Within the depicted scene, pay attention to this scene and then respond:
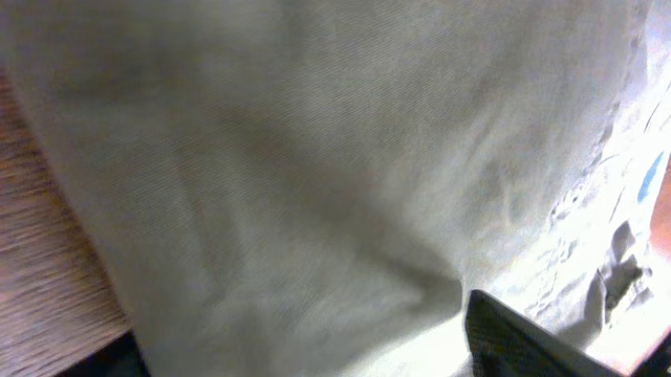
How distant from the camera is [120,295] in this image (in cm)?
8.8

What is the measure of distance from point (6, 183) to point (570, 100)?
0.699ft

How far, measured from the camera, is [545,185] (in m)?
0.17

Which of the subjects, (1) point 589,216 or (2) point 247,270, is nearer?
(2) point 247,270

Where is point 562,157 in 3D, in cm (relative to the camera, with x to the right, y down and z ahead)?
(11.8, -1.7, 17.7)

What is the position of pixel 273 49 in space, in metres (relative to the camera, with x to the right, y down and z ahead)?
(-0.016, -0.036, 0.087)

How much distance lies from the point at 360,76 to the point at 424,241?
7.0 cm

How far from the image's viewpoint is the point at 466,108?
0.13 metres

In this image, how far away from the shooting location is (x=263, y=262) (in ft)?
0.33

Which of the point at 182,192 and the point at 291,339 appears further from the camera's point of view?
the point at 291,339

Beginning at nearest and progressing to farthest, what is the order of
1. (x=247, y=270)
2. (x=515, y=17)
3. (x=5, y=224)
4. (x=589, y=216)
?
(x=5, y=224)
(x=247, y=270)
(x=515, y=17)
(x=589, y=216)

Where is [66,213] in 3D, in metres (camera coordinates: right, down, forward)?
(-0.063, 0.006, 0.079)

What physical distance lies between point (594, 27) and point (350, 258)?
0.16m

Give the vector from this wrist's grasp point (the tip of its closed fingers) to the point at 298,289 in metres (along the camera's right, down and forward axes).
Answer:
(-0.012, -0.001, 0.015)

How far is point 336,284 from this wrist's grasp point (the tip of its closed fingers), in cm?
2.3

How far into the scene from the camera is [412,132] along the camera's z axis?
11.8 cm

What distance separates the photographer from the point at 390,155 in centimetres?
11.5

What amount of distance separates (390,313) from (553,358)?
0.08 meters

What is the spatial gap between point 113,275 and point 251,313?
39 millimetres

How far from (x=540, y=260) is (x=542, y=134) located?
0.245ft

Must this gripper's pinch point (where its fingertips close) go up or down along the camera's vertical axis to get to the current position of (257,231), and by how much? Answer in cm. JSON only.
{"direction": "up", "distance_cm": 2.1}

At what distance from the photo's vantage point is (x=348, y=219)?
11.5 centimetres

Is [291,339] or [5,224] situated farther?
[291,339]

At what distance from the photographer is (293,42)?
89 mm

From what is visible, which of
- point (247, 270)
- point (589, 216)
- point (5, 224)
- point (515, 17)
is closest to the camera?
point (5, 224)

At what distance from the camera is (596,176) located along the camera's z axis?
20.0 centimetres

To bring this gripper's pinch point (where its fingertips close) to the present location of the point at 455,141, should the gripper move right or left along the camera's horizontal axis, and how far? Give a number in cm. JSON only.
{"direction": "right", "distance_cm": 4.6}
